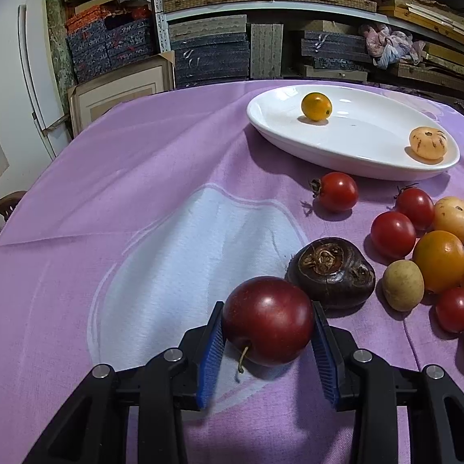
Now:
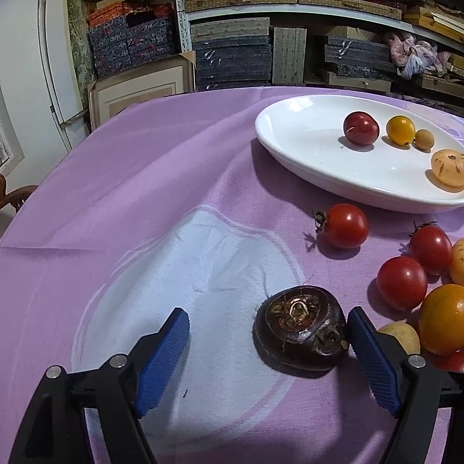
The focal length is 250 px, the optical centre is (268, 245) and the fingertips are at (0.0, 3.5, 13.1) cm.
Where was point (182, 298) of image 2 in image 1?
[200, 267]
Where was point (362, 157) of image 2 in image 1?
[348, 134]
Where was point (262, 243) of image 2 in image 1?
[267, 210]
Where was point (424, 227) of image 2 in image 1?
[407, 189]
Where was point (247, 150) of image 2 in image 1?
[243, 135]
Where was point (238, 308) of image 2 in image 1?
[254, 265]
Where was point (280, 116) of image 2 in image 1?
[269, 104]
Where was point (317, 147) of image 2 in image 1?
[307, 127]
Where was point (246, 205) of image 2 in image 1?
[247, 183]
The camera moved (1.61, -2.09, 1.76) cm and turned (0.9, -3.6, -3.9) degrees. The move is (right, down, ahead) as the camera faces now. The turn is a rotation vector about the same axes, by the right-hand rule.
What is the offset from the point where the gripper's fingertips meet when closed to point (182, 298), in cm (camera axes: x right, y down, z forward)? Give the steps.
Same point in image 1: (200, 267)
Lens distortion: too large to triangulate
Depth by eye ≈ 14.1 cm
Right of the camera ≈ -5.2 cm
Down from the camera ≈ 3.2 cm
Offset = (right, down, depth) - fingertips = (-5.2, 3.2, 14.1) - (0.0, 3.5, 13.1) = (-5.2, -0.3, 1.0) cm
If I closed now, would that point be between the fingertips? no
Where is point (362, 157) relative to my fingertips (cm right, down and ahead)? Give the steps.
Same point in image 1: (348, 134)
Lens distortion: too large to triangulate
Depth by eye ≈ 23.9 cm
Right of the camera ≈ 9.9 cm
Down from the camera ≈ -9.3 cm
Offset = (right, down, depth) - fingertips = (9.9, -9.3, 23.9) - (0.0, 3.5, 13.1) = (9.9, -12.8, 10.8) cm
If I closed now, would that point be between the fingertips? no
